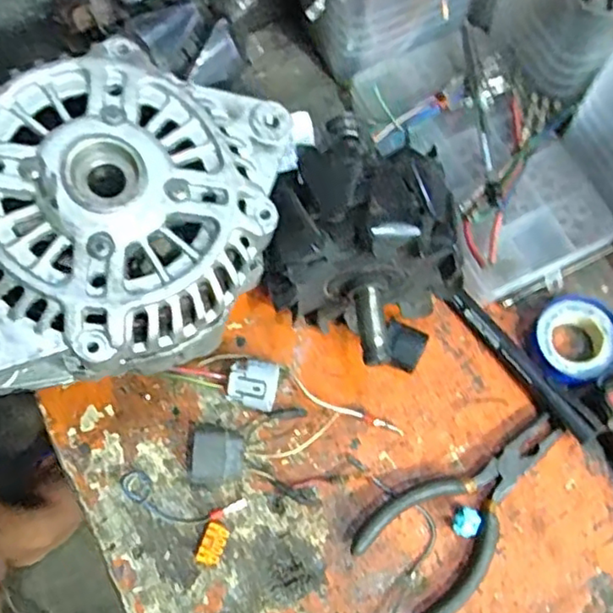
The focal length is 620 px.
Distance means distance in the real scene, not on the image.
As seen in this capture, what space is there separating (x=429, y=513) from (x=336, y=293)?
0.442 feet

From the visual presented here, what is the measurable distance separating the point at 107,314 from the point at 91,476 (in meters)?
0.141

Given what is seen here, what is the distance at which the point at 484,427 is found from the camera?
35.9 centimetres

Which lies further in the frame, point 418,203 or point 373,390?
point 373,390

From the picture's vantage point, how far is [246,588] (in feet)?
1.077

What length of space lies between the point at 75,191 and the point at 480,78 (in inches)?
10.38

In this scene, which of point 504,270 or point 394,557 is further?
point 504,270

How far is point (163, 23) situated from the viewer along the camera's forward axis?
0.362 meters

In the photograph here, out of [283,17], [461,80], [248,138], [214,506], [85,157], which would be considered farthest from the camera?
[283,17]

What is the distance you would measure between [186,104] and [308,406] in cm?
17.5

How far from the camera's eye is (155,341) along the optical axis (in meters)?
0.285

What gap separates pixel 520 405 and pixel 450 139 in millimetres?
172

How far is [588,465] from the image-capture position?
35.1 centimetres

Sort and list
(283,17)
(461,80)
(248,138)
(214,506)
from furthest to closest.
(283,17) > (461,80) > (214,506) > (248,138)

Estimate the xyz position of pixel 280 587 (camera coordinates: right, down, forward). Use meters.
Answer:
(-0.014, 0.157, 0.329)

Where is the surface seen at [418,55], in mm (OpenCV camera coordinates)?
(75, -163, 442)

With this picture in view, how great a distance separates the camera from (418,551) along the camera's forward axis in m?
0.333

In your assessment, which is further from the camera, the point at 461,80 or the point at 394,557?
the point at 461,80

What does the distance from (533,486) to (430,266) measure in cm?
14.2

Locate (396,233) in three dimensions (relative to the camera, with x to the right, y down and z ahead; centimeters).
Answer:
(4.2, -3.2, 29.5)

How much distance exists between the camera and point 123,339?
264 mm

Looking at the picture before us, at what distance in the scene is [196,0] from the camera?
0.362m

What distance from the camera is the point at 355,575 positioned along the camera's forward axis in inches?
12.97
